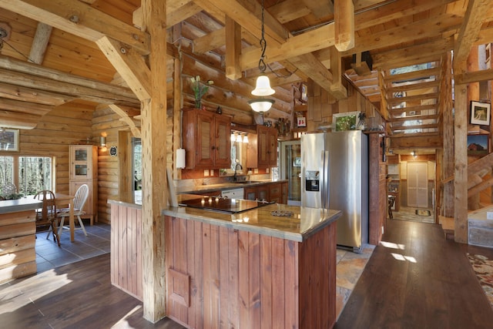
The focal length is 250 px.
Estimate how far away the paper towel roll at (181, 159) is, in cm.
394.1
